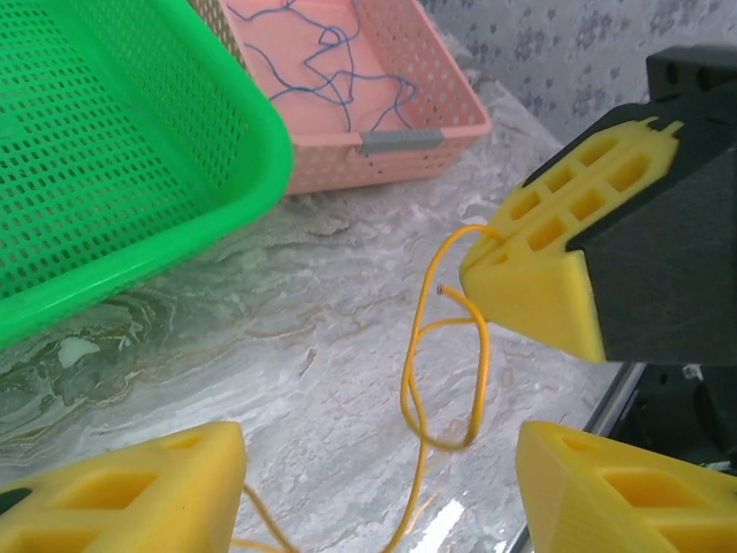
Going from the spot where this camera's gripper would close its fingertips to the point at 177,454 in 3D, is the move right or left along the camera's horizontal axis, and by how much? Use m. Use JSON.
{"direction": "left", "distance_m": 0.034}

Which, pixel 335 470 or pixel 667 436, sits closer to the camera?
pixel 335 470

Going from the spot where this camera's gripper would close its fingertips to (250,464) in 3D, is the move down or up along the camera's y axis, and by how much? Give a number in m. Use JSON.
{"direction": "down", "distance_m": 0.085}

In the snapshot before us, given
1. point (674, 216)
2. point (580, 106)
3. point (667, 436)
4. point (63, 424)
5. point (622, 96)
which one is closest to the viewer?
point (674, 216)

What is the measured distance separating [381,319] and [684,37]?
0.490 m

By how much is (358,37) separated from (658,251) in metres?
0.522

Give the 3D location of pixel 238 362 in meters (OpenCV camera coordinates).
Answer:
(-0.094, 0.059, 0.314)

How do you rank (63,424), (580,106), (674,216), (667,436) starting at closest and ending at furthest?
(674,216) < (63,424) < (667,436) < (580,106)

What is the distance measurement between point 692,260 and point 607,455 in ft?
0.173

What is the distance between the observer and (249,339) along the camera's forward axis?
0.325 metres

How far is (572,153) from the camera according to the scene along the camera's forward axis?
5.16 inches

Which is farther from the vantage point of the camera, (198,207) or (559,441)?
(198,207)

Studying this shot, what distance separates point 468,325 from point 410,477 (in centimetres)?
14.1

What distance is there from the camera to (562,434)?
0.269ft

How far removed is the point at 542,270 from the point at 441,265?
1.035 feet

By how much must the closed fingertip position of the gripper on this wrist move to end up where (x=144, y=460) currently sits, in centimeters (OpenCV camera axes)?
(-3.9, -0.5, -2.0)

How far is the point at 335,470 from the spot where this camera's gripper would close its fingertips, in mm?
234

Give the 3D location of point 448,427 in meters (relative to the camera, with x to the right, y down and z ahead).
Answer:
(0.058, 0.117, 0.350)

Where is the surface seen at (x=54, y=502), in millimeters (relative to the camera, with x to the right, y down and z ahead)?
(-44, 31, 61)

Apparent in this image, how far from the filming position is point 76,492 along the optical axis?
0.065 meters

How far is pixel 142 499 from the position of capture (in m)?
0.062

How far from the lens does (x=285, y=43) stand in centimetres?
48.1

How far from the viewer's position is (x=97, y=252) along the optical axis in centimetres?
30.9

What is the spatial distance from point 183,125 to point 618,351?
34.5 cm

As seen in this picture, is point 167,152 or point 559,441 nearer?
point 559,441

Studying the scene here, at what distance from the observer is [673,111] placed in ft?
0.366

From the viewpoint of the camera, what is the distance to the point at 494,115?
1.871 ft
